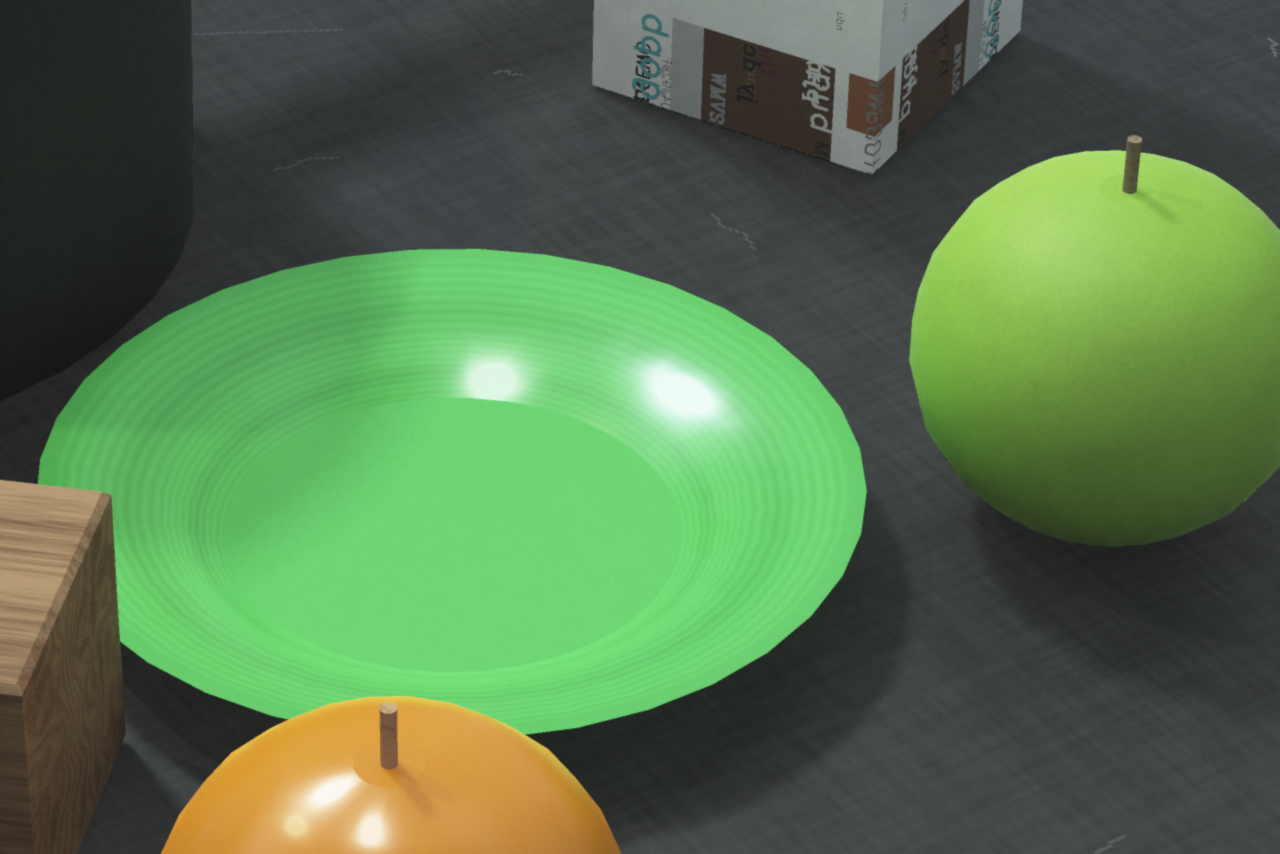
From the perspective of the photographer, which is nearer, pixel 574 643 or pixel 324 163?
pixel 574 643

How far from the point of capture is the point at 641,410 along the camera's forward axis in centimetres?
78.6

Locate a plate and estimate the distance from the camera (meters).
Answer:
(462, 487), 0.772 meters

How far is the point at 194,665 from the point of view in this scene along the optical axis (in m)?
0.71

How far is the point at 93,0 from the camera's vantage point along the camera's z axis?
76.9cm

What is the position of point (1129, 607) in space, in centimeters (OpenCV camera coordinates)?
(8.5, 3.1, 75.5)

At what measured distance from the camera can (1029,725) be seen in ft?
2.39

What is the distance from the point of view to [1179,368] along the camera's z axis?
2.386 ft

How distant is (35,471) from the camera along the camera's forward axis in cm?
78.0

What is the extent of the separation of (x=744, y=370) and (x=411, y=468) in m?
0.06

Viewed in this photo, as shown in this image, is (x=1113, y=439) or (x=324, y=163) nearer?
(x=1113, y=439)

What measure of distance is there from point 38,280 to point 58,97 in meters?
0.04

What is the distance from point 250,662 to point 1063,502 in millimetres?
141

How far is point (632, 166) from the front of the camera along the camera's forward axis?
868 mm

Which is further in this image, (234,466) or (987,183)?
(987,183)

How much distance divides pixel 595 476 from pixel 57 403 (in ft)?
0.33

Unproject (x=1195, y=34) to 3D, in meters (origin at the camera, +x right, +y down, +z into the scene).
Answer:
(0.117, -0.083, 0.916)

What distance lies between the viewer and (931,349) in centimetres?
74.8
